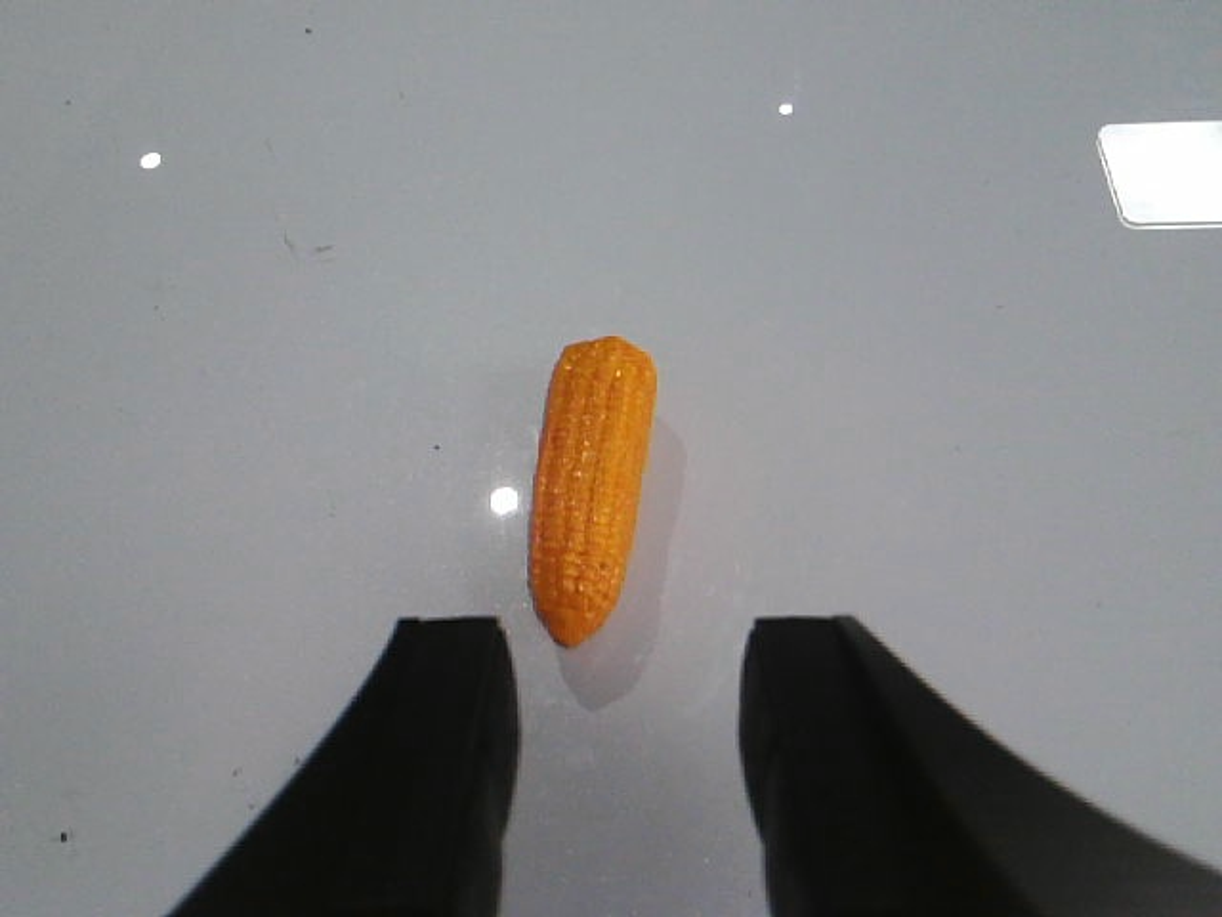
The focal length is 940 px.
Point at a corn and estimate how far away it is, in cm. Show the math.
Location: (604, 381)
Endpoints: (561, 642), (612, 337)
Apparent size = sqrt((612 - 561)^2 + (642 - 337)^2) = 309 px
True size: about 13.2 cm
Distance = focal length * true size / apparent size = 940 * 13.2 / 309 = 40.2 cm
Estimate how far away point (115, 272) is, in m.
0.53
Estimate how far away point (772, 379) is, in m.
0.44
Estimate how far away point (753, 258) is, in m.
0.48
